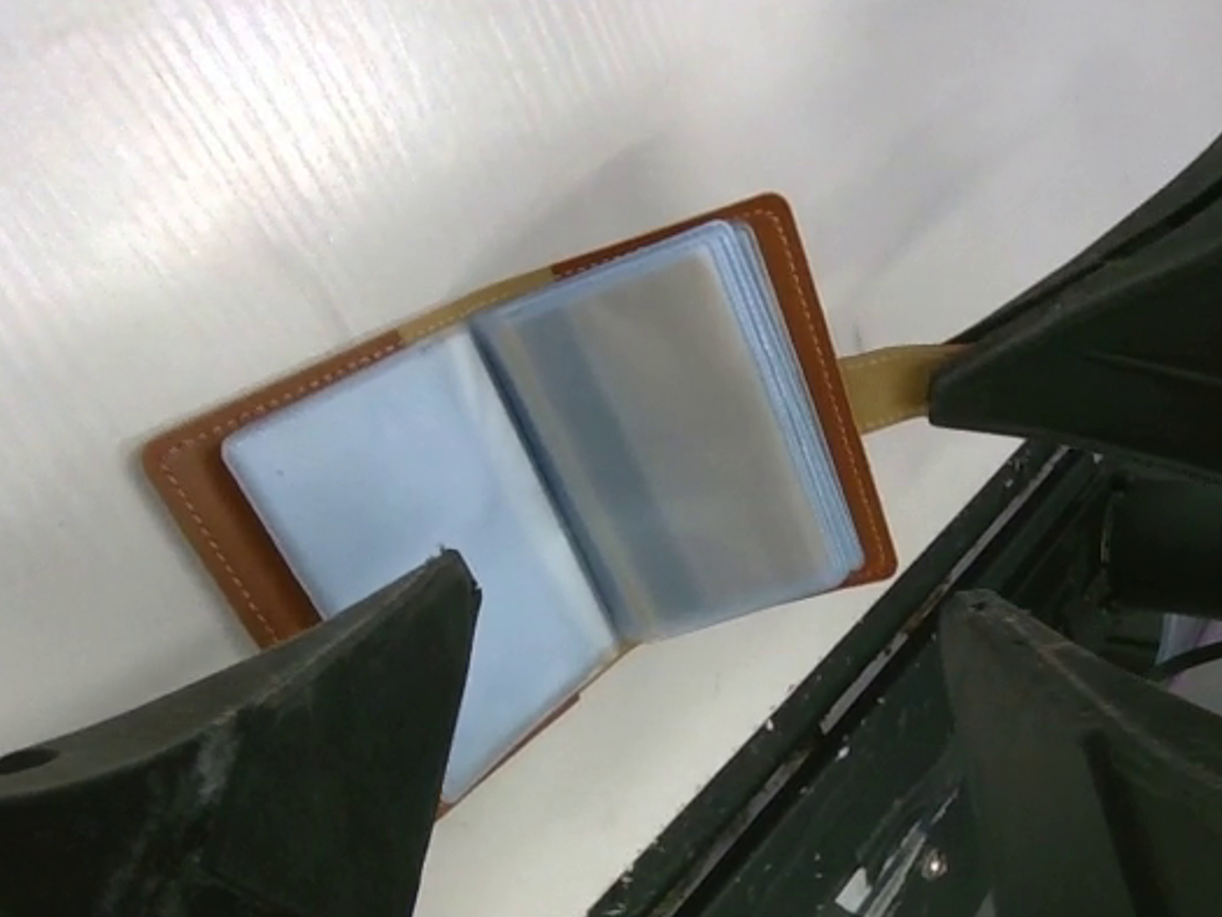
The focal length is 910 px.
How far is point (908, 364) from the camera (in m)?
0.218
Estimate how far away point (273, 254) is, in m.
0.188
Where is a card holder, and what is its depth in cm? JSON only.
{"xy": [617, 427], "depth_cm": 21.8}
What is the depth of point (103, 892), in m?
0.067
